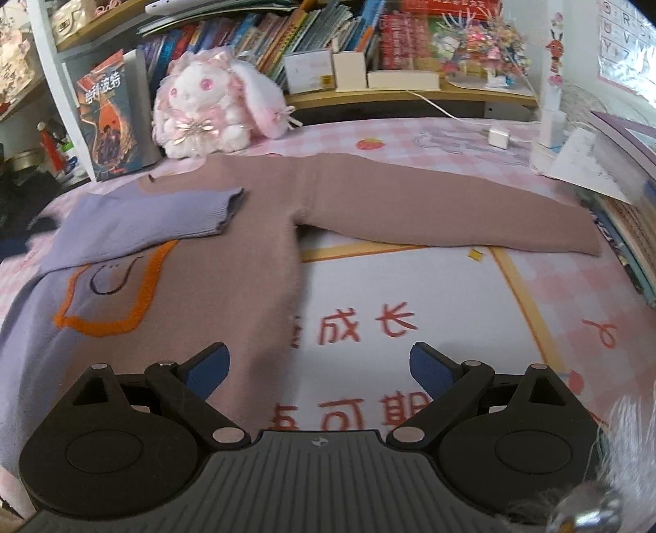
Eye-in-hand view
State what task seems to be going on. Folding a sweater
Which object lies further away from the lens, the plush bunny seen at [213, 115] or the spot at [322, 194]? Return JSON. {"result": "plush bunny seen at [213, 115]"}
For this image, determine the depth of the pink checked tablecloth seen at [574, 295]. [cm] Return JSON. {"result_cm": 17.5}
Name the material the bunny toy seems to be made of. Soft plush fabric
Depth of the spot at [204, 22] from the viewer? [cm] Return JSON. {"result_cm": 39.3}
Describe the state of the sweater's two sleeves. One sleeve is stretched out to the right, while the other is folded across the body.
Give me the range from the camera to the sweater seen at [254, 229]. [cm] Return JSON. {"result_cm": 27.2}
